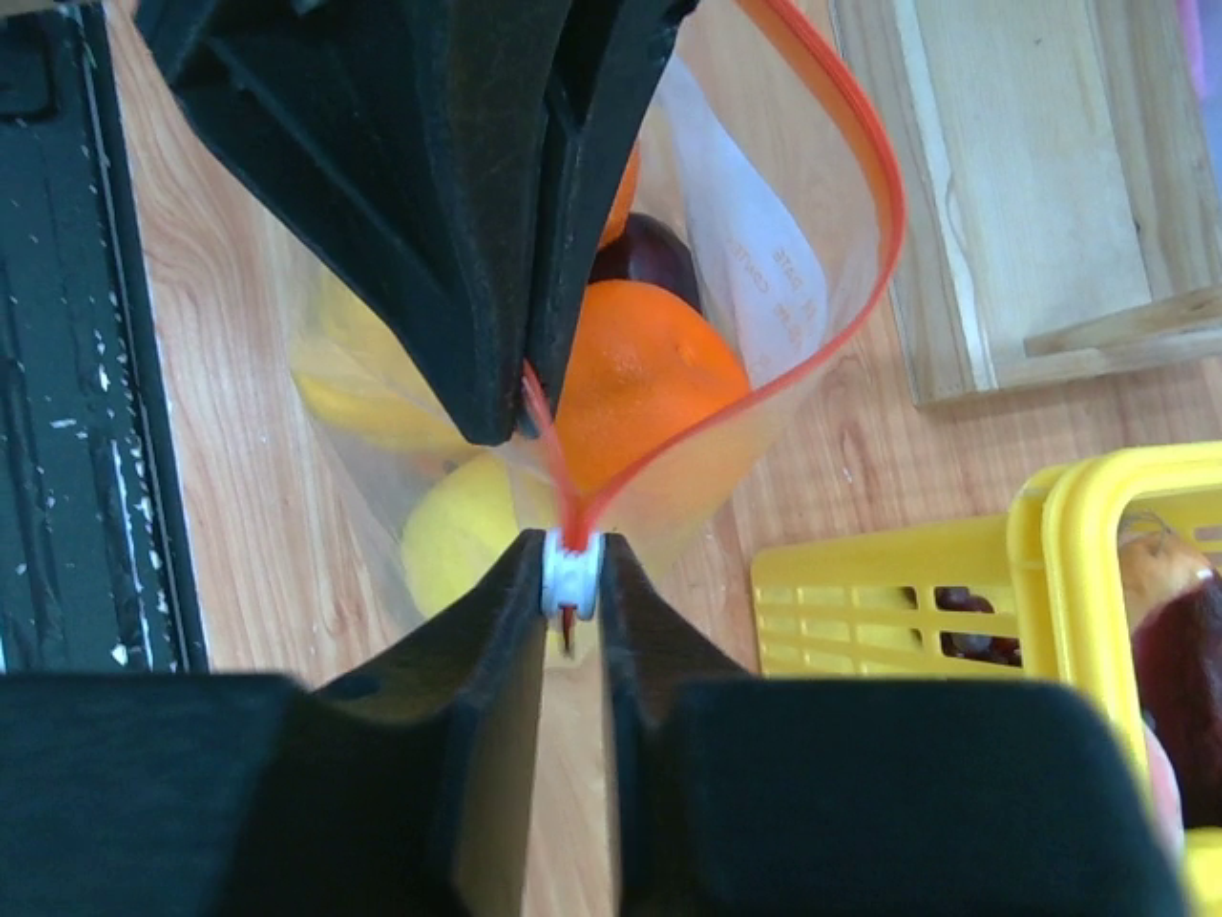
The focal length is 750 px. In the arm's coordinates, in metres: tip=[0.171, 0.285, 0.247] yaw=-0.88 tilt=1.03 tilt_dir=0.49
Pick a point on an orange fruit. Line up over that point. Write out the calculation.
Orange fruit: pixel (652, 367)
Going straight down, the gripper lands at: (573, 551)
Gap right in the picture ≈ 0.037 m
Gap up in the picture ≈ 0.051 m
Picture right, in the arm's axes = (cos(yaw), sin(yaw)) = (cos(-0.88), sin(-0.88)) = (0.637, -0.771)
Picture up, in the arm's axes = (-sin(yaw), cos(yaw)) = (0.771, 0.637)
Move = gap right * picture right + gap up * picture up = 0.037 * (0.637, -0.771) + 0.051 * (0.771, 0.637) = (0.063, 0.004) m
Goal = tip + move = (0.171, 0.285) + (0.063, 0.004) = (0.234, 0.289) m
Distance to move = sqrt(0.063^2 + 0.004^2) = 0.063 m
Already lined up (within 0.02 m)? 0.063 >= 0.02, so no
